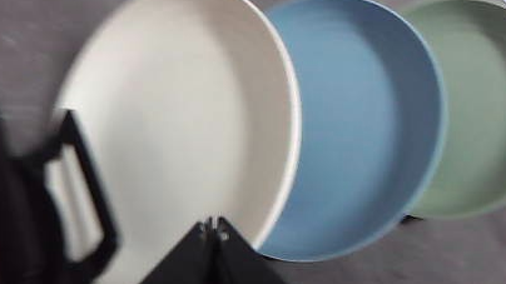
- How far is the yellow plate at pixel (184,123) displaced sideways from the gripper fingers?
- The TCP must translate sideways to align with the yellow plate at pixel (184,123), by 1.8 cm left.
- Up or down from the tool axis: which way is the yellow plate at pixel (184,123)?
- In the gripper's own frame, the vertical direction toward the yellow plate at pixel (184,123) is down.
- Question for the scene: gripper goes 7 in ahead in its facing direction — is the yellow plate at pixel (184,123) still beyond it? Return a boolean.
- True
